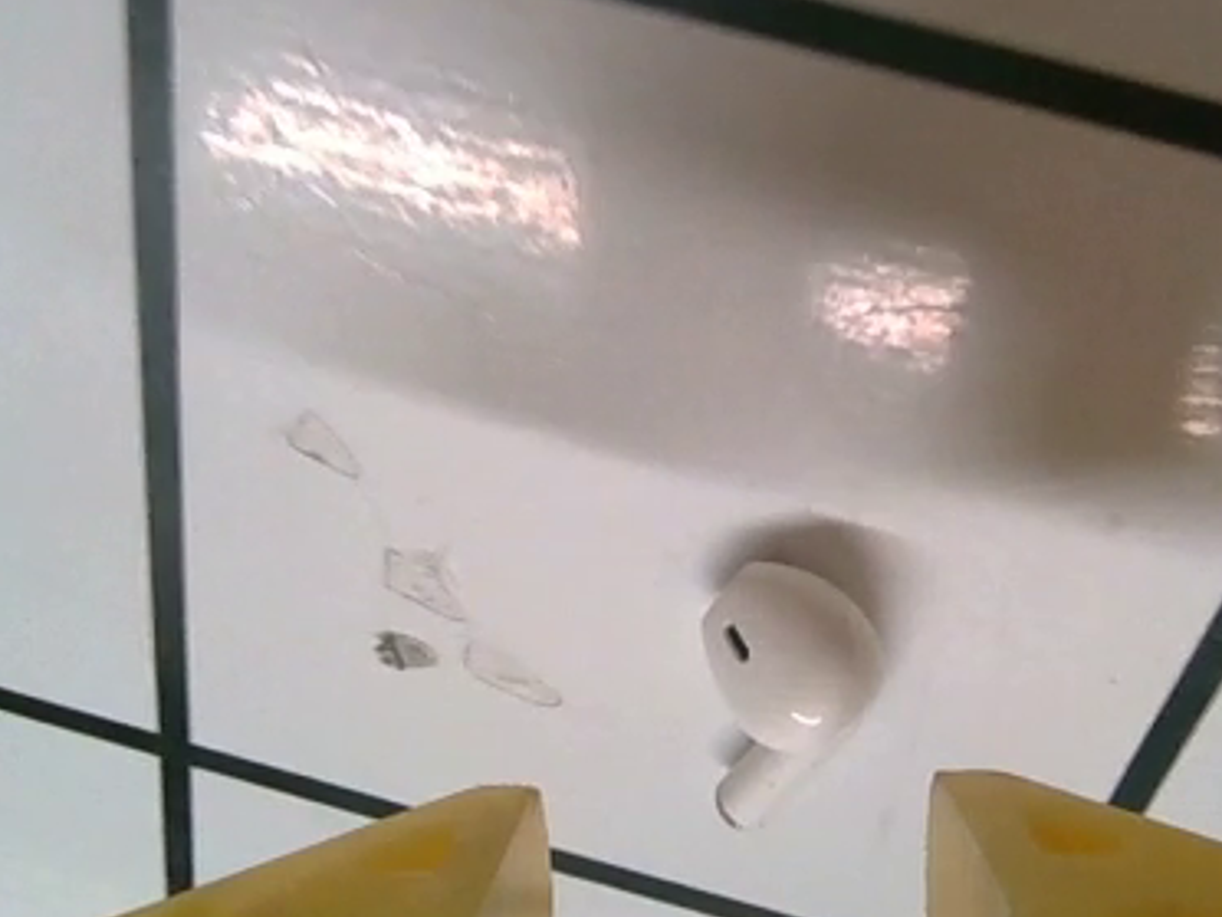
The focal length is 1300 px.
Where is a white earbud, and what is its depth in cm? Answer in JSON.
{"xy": [790, 642], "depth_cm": 11.3}
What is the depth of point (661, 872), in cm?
14.6
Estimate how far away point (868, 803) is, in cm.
13.4
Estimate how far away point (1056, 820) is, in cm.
8.0
